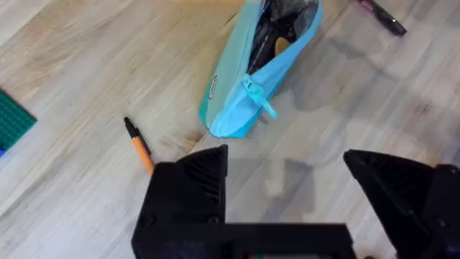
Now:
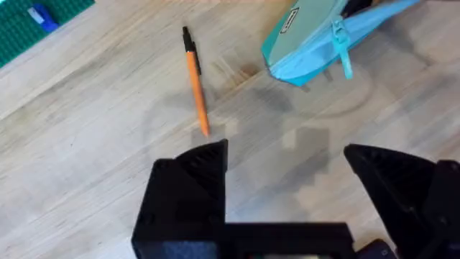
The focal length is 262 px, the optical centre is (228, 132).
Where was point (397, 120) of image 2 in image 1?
[336, 139]
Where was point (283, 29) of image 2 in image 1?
[210, 96]
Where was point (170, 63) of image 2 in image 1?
[120, 153]
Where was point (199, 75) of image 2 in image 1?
[149, 155]
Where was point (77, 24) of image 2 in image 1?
[23, 145]
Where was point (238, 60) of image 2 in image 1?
[182, 132]
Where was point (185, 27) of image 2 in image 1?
[126, 118]
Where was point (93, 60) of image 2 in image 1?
[45, 173]
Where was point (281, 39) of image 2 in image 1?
[210, 103]
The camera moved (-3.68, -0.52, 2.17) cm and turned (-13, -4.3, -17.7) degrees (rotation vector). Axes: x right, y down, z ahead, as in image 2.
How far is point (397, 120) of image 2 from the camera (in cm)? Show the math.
Match in image 1: (336, 139)
Lens distortion: small
With the camera's turn undone = (336, 139) rotated by (13, 4.3, 17.7) degrees = (362, 116)
Parallax in x = 362 − 397 = -35 px
Pixels from centre = 362 − 228 = 134 px
Depth = (focal length × move right − pixels from centre × move ahead) / parallax = (262 × (-3.68) − 134 × 2.17) / (-35) = (-964.16 − 290.78) / (-35) = -1254.94 / (-35) = 35.9 cm
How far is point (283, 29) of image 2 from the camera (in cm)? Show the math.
Match in image 1: (210, 96)
Lens distortion: small
With the camera's turn undone = (210, 96) rotated by (13, 4.3, 17.7) degrees = (251, 32)
Parallax in x = 251 − 283 = -32 px
Pixels from centre = 251 − 228 = 23 px
Depth = (focal length × move right − pixels from centre × move ahead) / parallax = (262 × (-3.68) − 23 × 2.17) / (-32) = (-964.16 − 49.91) / (-32) = -1014.07 / (-32) = 31.7 cm
